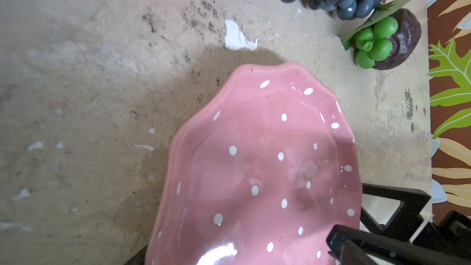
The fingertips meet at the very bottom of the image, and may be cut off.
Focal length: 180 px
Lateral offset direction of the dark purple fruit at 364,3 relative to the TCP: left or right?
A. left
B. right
B
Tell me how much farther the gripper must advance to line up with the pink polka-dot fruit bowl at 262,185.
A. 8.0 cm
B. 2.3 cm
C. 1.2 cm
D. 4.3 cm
D
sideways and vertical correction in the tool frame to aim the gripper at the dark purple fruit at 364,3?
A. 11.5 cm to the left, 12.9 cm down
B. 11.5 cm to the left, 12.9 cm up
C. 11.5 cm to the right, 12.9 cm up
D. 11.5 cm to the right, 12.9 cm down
C
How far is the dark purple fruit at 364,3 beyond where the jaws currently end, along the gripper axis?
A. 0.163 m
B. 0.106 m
A
